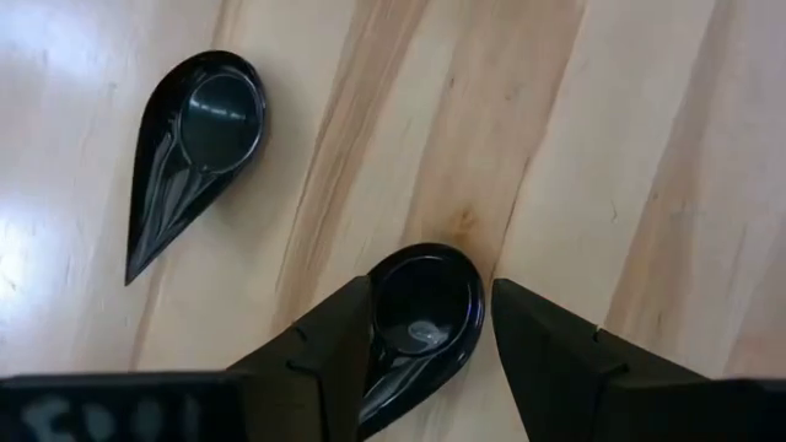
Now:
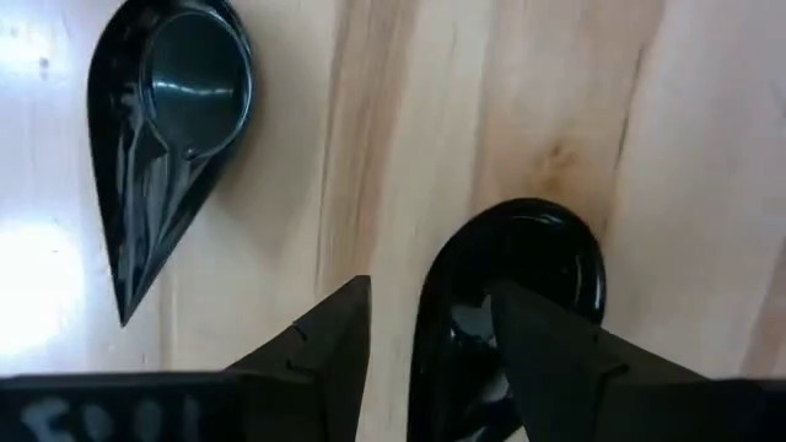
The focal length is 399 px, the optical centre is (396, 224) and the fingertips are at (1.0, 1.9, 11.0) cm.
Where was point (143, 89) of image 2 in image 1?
[181, 120]
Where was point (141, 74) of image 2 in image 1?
[182, 109]
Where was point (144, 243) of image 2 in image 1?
[157, 227]
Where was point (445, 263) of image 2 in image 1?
[375, 278]
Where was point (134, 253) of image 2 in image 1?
[148, 232]
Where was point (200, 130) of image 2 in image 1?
[216, 155]
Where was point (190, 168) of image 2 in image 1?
[202, 180]
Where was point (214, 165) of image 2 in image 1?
[222, 180]
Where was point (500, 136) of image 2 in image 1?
[429, 197]
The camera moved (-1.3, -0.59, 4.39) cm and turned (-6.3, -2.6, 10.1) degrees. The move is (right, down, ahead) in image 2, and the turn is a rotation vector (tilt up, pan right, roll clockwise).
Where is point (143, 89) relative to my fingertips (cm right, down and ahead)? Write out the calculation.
In image 1: (181, 120)
Lens distortion: small
With the camera's turn undone = (181, 120) rotated by (6.3, 2.6, -10.1) degrees = (179, 114)
Shift in x = 179 − 143 = 36 px
Pixels from centre = 179 − 396 = -217 px
Depth = (focal length × move right − pixels from centre × move ahead) / shift = (399 × (-1.3) − (-217) × 4.39) / 36 = (-518.7 − (-952.63)) / 36 = 433.93 / 36 = 12.1 cm
Right of the camera ≈ -7.8 cm
Down from the camera ≈ -4.2 cm
Offset = (right, down, depth) − fingertips = (-7.8, -4.2, 12.1) − (1.0, 1.9, 11.0) = (-8.8, -6.1, 1.1) cm
Is that point where the fingertips would close? no
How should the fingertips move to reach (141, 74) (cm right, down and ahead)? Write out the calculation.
In image 1: (182, 109)
Lens distortion: small
With the camera's turn undone = (182, 109) rotated by (6.3, 2.6, -10.1) degrees = (177, 102)
Shift in x = 177 − 141 = 36 px
Pixels from centre = 177 − 396 = -219 px
Depth = (focal length × move right − pixels from centre × move ahead) / shift = (399 × (-1.3) − (-219) × 4.39) / 36 = (-518.7 − (-961.41)) / 36 = 442.71 / 36 = 12.3 cm
Right of the camera ≈ -8.0 cm
Down from the camera ≈ -4.7 cm
Offset = (right, down, depth) − fingertips = (-8.0, -4.7, 12.3) − (1.0, 1.9, 11.0) = (-9.0, -6.6, 1.3) cm
Is that point where the fingertips would close? no
